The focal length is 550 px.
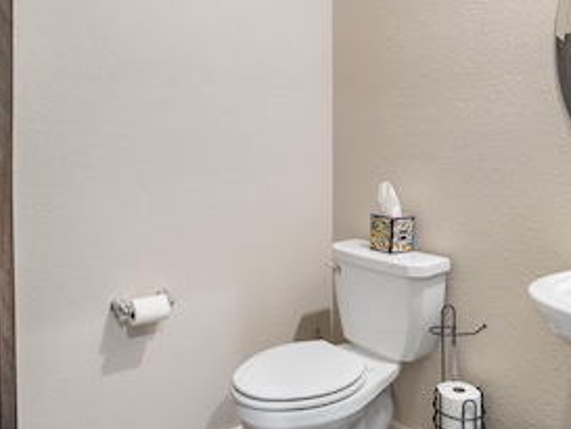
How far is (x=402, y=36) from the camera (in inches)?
81.1

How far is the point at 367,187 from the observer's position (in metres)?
2.30

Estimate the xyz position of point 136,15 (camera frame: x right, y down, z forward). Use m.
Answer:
(-0.50, -0.67, 1.76)

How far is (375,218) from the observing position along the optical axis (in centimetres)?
209

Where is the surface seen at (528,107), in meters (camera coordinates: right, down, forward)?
(0.77, -0.35, 1.74)

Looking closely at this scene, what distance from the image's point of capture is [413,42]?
6.64 ft

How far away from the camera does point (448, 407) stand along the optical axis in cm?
188

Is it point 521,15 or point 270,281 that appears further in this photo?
point 270,281

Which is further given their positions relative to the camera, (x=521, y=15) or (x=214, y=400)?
(x=214, y=400)

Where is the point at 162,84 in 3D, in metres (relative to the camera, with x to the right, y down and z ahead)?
(-0.43, -0.46, 1.85)

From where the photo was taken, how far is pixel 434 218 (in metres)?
2.05

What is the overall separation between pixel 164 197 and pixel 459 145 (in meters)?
1.05

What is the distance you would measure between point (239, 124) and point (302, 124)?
32 cm

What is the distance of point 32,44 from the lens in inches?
61.6

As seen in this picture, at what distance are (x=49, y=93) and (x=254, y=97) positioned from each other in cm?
78

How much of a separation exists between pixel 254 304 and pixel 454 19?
1.31 m

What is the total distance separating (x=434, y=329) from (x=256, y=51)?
4.01ft

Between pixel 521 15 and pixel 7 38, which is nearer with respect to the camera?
pixel 7 38

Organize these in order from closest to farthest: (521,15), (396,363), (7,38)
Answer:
(7,38) → (521,15) → (396,363)

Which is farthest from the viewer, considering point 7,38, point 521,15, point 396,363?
point 396,363

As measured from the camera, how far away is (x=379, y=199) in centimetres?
211

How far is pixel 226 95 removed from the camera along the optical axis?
6.65ft

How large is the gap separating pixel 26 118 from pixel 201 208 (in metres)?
0.69
